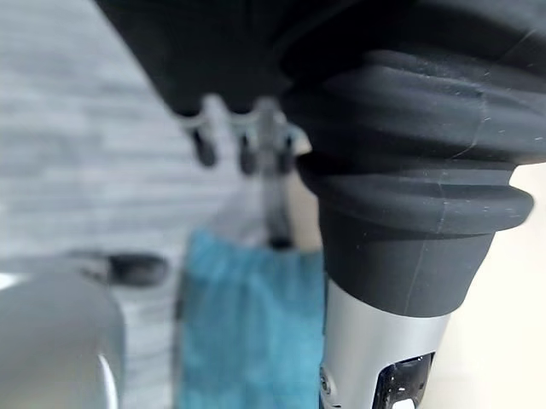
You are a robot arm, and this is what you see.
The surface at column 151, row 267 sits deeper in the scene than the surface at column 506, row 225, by 0.472 m.
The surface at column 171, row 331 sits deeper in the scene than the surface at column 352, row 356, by 0.425 m.
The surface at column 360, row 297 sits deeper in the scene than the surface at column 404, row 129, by 0.032 m.
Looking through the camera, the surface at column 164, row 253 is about 0.554 m away.
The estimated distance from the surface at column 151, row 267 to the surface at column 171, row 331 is 0.132 m.
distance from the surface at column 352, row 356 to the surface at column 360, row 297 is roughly 0.026 m
